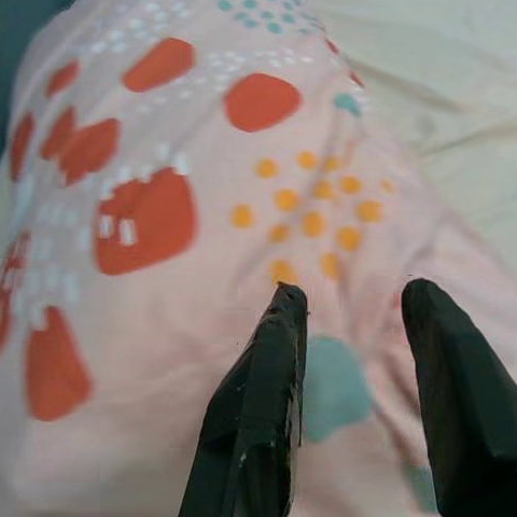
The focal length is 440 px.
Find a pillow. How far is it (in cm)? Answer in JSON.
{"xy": [166, 215], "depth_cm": 24.7}
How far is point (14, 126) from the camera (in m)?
0.416
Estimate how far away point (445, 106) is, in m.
0.502
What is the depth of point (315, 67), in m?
0.341
